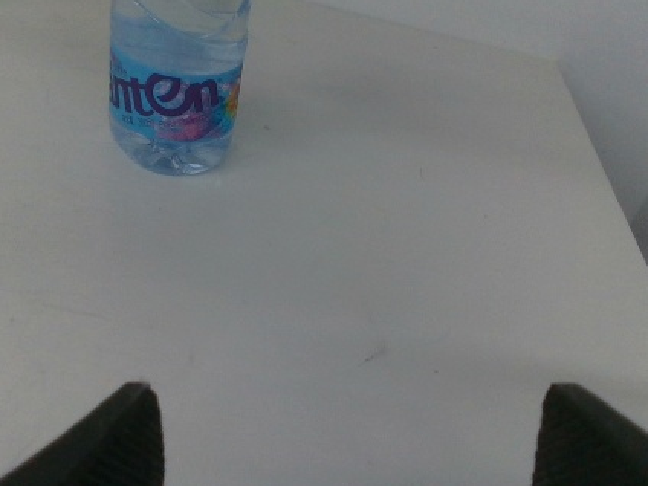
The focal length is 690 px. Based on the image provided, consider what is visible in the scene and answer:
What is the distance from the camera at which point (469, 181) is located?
1.417 feet

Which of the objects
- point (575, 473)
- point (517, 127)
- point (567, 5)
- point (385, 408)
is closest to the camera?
point (575, 473)

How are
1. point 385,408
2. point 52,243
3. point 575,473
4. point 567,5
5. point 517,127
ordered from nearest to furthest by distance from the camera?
1. point 575,473
2. point 385,408
3. point 52,243
4. point 517,127
5. point 567,5

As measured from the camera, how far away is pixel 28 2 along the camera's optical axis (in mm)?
471

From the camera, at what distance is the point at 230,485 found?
24.5cm

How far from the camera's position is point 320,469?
25.8 cm

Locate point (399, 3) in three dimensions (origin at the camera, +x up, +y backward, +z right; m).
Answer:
(0.204, -0.592, 0.064)

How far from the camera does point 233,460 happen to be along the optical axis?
252mm

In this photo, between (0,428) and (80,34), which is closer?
(0,428)

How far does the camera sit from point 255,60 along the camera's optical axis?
1.592ft

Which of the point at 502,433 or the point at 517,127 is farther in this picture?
the point at 517,127

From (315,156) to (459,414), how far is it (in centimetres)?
18.4

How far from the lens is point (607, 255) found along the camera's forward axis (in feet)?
1.329

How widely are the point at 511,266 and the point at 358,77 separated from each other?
0.199m

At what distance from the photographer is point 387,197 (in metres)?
0.399

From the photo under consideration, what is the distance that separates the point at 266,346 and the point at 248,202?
9.8 centimetres

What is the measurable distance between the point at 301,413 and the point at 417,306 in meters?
0.090

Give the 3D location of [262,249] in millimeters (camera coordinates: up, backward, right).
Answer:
(-3, -341, -31)

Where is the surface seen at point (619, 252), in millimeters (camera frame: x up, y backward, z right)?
(-6, -411, 174)

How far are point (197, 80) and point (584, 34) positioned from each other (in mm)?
396

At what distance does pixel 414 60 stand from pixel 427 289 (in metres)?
0.260

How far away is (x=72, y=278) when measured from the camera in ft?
0.981
